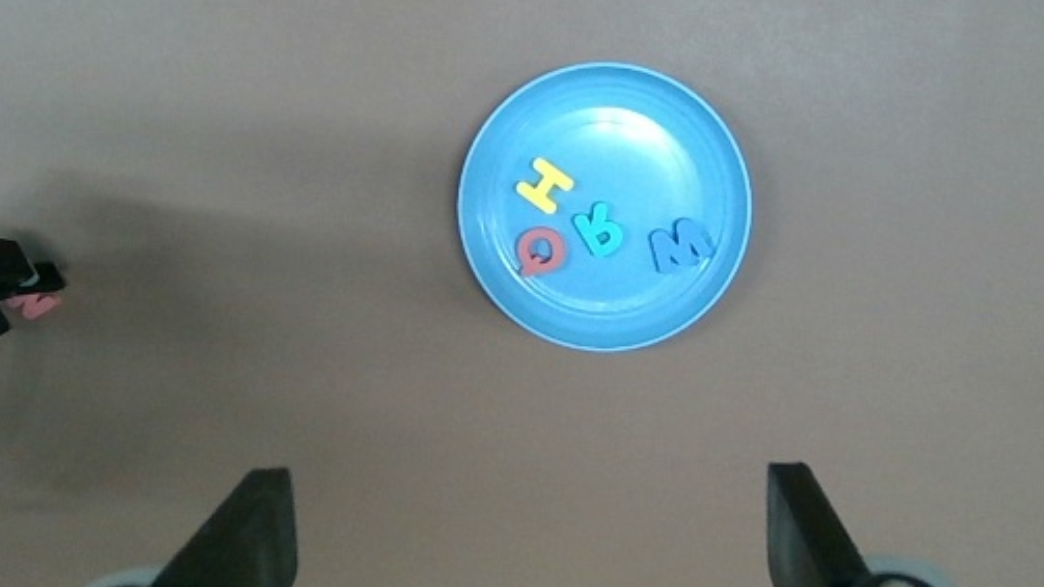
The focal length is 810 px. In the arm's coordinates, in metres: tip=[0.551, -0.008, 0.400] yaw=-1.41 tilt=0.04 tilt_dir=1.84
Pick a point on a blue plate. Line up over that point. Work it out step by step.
Blue plate: pixel (607, 189)
Where the gripper would land: (588, 200)
Gap right in the image ≈ 0.013 m
Gap up in the image ≈ 0.007 m
Image right, in the arm's axes = (cos(yaw), sin(yaw)) = (cos(-1.41), sin(-1.41)) = (0.160, -0.987)
Image up, in the arm's axes = (-sin(yaw), cos(yaw)) = (0.987, 0.160)
Move = gap right · image right + gap up · image up = 0.013 · (0.160, -0.987) + 0.007 · (0.987, 0.160) = (0.009, -0.012) m
Target = tip + move = (0.551, -0.008) + (0.009, -0.012) = (0.560, -0.020) m
Distance to move = √(0.009² + (-0.012)²) = 0.015 m
Lined up before the move (within 0.02 m)? 0.015 < 0.02, so yes
